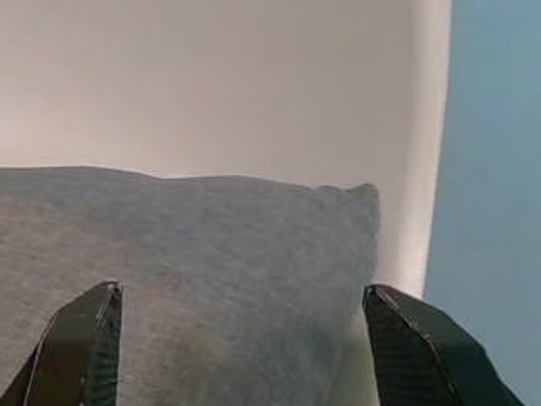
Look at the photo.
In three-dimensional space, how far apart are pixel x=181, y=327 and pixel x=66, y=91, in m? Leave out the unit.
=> 0.214
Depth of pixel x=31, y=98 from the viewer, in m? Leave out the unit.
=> 0.360
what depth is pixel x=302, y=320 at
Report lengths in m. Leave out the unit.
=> 0.204
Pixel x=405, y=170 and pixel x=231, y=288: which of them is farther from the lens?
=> pixel x=405, y=170
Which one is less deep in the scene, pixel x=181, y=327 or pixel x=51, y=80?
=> pixel x=181, y=327
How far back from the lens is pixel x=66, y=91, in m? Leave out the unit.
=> 0.354
